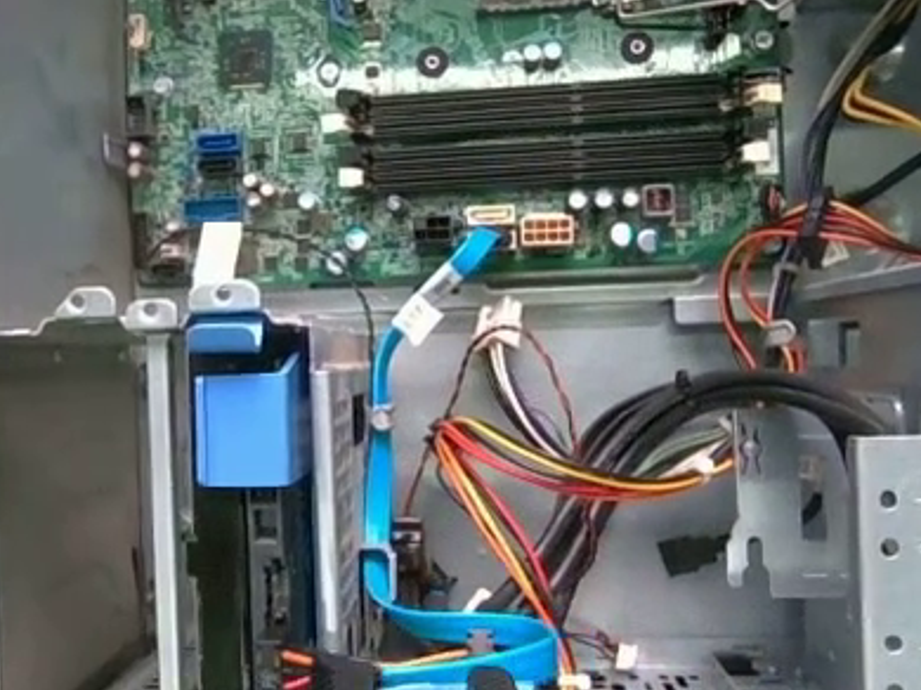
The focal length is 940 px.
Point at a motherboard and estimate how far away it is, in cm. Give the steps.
Position in the image: (544, 3)
Edge pixels: (128, 28), (780, 28)
Span in the image = 780 - 128 = 652 px
True span ≈ 24.4 cm
Depth = focal length × true span / span in the image = 940 × 24.4 / 652 = 35.2 cm
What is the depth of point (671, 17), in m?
0.34
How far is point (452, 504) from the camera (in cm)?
36.5
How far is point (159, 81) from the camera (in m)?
0.36
